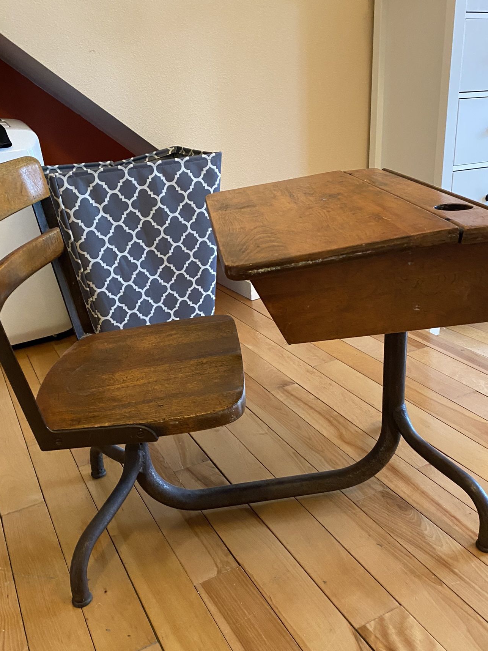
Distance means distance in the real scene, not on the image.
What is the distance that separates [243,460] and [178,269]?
2.72 ft

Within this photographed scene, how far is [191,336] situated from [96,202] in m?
0.85

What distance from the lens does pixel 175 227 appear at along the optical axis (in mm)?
2023

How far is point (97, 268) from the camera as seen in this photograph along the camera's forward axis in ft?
6.37

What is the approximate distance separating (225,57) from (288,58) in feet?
0.97

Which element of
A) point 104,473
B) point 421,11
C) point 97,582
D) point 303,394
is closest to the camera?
point 97,582

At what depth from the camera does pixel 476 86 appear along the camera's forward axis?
210cm

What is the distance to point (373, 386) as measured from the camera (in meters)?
1.84

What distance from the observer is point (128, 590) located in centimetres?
116

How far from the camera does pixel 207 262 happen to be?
2125 millimetres

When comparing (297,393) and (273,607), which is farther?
(297,393)

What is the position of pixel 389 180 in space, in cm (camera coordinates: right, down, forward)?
(34, -33, 131)

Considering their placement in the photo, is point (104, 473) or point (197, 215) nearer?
point (104, 473)

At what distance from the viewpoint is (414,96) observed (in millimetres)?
2326

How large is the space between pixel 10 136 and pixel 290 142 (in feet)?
3.81

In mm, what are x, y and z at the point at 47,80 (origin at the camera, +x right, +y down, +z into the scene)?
(-745, -926, 2156)

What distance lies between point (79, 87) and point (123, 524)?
61.7 inches

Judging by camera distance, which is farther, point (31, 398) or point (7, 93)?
point (7, 93)

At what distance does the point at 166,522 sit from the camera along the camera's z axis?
4.39 ft

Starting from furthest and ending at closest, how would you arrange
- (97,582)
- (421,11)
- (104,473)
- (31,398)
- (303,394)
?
1. (421,11)
2. (303,394)
3. (104,473)
4. (97,582)
5. (31,398)

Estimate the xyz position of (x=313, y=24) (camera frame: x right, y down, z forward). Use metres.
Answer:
(0.29, -1.27, 2.41)

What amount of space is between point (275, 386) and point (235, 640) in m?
0.95

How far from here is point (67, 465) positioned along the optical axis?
5.18 feet
